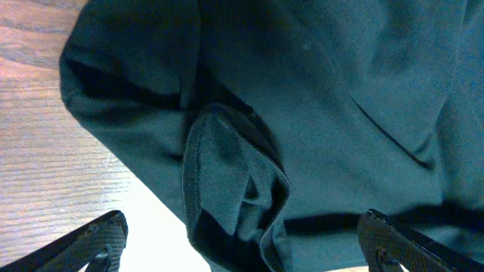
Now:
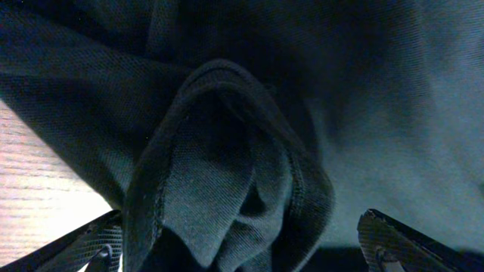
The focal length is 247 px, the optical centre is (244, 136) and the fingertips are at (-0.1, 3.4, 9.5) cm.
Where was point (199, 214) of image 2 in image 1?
[221, 197]
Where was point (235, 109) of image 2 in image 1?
[227, 129]
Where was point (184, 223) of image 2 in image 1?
[213, 204]
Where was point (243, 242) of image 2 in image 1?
[251, 215]
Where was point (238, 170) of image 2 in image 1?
[239, 165]
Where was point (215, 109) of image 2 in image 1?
[216, 130]
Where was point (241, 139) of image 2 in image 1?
[237, 147]
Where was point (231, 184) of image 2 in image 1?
[237, 174]
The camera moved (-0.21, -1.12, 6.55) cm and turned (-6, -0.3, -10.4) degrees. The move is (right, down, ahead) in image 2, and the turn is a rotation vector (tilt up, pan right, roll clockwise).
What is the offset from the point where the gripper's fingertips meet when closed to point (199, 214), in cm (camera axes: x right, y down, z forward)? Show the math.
In image 1: (221, 197)
Lens distortion: small
Corrected for the turn = (221, 197) rotated by (6, 0.3, 10.4) degrees = (215, 165)
Parallax in y = 165 - 214 = -49 px
Pixels from centre = 165 - 136 = 29 px
Depth = (focal length · move down - pixels from centre · move ahead) / parallax = (247 · (-1.12) - 29 · 6.55) / (-49) = (-276.64 - 189.95) / (-49) = -466.59 / (-49) = 9.5 cm
Right of the camera = (x - centre x) · depth / focal length = (199 - 244) · 9.5 / 247 = -1.7 cm
Down from the camera = (y - centre y) · depth / focal length = (214 - 136) · 9.5 / 247 = 3.0 cm
From the fingertips = (right, down, depth) - fingertips = (-1.7, 3.0, 9.5) - (-0.1, 3.4, 9.5) = (-1.6, -0.4, 0.0) cm
Between the fingers? yes
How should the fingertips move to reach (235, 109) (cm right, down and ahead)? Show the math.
In image 1: (227, 129)
Lens distortion: small
Corrected for the turn = (227, 129) rotated by (6, 0.3, 10.4) degrees = (232, 100)
Parallax in y = 100 - 109 = -9 px, too small to triangulate
Estimated depth ≈ 9.6 cm
Right of the camera = (x - centre x) · depth / focal length = (235 - 244) · 9.6 / 247 = -0.3 cm
Down from the camera = (y - centre y) · depth / focal length = (109 - 136) · 9.6 / 247 = -1.0 cm
From the fingertips = (right, down, depth) - fingertips = (-0.3, -1.0, 9.6) - (-0.1, 3.4, 9.5) = (-0.2, -4.4, 0.1) cm
Between the fingers? no
